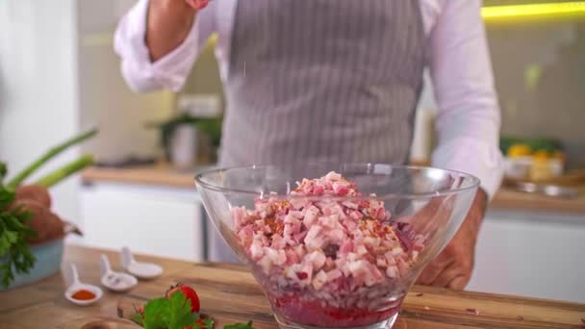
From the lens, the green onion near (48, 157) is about 101.4cm away.
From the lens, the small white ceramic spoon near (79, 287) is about 90.2cm away.
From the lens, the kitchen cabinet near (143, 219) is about 194.5cm away.
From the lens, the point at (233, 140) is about 125.8cm away.
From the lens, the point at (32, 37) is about 209.1cm away.
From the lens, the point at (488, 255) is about 161.1cm away.
